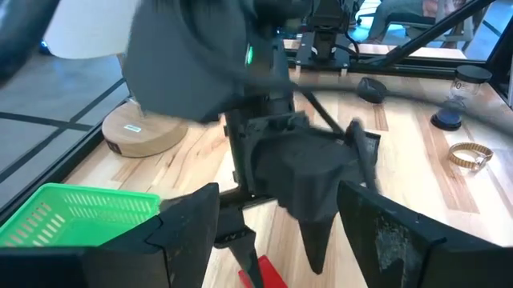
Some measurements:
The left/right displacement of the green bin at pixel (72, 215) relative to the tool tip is 9.9 in to the left.
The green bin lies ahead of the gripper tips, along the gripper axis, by 7.2 in.
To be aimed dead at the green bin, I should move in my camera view down.
